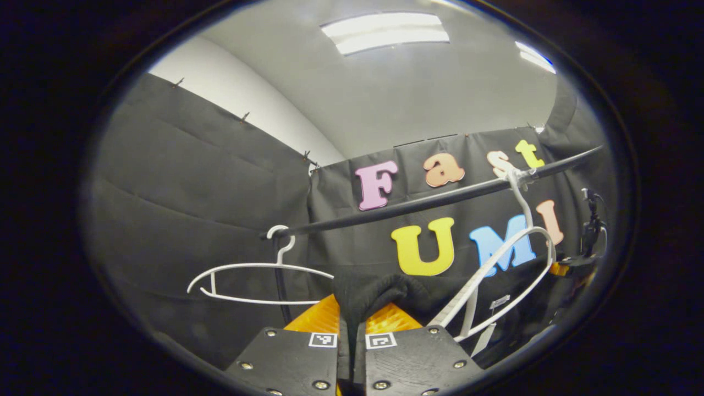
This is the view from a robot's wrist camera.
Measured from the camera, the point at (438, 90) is 1.600 m away.
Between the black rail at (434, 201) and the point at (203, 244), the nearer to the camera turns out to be the black rail at (434, 201).
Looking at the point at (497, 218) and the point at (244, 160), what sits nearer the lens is the point at (497, 218).
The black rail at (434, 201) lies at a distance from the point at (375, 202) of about 0.853 m.
